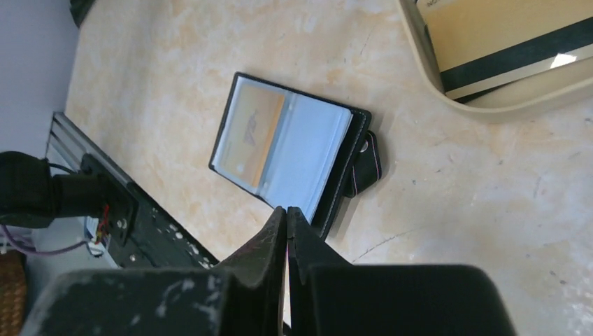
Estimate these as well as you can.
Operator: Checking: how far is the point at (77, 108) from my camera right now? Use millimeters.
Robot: 561
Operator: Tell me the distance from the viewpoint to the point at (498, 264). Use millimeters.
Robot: 174
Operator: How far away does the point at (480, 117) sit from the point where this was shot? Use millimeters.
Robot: 180
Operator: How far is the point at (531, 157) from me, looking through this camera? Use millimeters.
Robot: 167
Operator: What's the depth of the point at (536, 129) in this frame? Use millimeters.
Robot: 166
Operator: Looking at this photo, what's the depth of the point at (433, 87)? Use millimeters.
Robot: 157
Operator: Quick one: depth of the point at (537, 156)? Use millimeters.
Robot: 165
